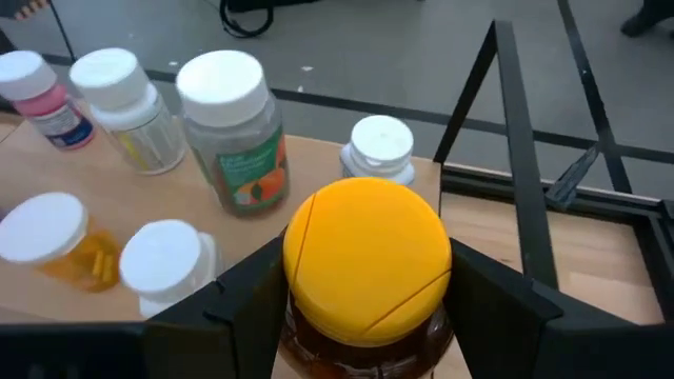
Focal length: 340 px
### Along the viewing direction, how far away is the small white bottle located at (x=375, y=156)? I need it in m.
0.208

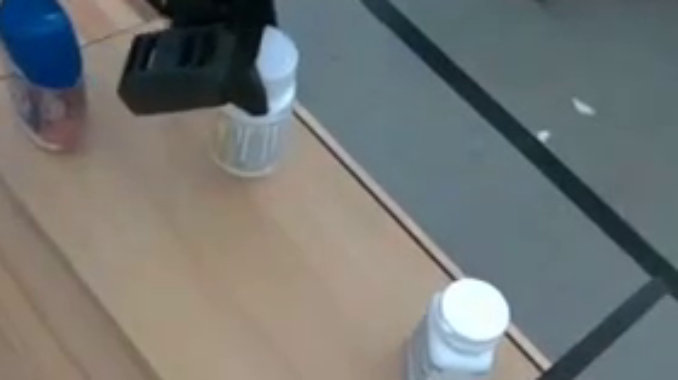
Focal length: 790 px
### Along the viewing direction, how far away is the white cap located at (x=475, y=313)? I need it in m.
0.425

